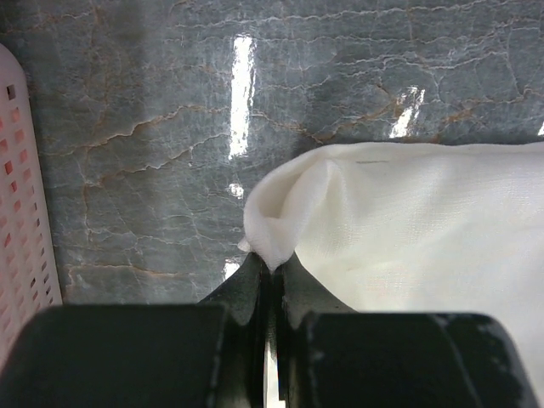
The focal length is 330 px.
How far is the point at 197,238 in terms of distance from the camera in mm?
202

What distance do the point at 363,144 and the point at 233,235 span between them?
0.297ft

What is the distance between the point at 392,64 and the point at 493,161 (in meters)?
0.07

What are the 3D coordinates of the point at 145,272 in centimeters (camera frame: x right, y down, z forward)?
(-8.8, 4.5, 22.3)

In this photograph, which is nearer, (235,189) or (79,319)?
(79,319)

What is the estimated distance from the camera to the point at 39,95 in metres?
0.17

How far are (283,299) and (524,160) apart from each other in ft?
0.45

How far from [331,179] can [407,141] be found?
0.134 feet

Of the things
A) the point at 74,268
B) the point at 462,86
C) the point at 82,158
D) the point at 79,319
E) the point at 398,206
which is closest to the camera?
the point at 79,319

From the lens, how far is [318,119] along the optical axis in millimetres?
158

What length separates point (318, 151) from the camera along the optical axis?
0.521 ft

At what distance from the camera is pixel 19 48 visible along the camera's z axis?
161mm

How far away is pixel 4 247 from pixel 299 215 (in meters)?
0.14

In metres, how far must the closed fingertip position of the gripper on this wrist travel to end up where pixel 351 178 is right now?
0.05

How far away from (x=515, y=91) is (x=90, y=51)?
193 millimetres

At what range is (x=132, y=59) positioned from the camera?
0.513ft

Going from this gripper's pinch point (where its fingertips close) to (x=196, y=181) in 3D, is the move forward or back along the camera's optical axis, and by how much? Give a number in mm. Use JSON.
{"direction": "forward", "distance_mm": 34}

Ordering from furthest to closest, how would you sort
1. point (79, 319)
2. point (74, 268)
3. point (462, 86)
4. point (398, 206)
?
point (74, 268)
point (398, 206)
point (462, 86)
point (79, 319)

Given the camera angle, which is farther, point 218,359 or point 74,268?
point 74,268

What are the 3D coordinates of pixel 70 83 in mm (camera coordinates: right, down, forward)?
(-104, -61, 166)

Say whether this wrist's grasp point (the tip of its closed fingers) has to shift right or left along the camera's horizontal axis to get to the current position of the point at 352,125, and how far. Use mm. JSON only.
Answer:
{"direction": "right", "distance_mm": 37}

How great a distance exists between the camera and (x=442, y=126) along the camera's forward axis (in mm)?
152

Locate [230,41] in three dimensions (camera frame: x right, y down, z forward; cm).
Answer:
(-2.1, -7.3, 14.7)

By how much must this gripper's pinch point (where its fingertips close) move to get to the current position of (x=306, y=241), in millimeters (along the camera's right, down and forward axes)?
(17, 0, 20)

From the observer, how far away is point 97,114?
0.565 ft

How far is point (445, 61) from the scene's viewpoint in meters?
0.14

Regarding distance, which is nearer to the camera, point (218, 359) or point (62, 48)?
point (218, 359)
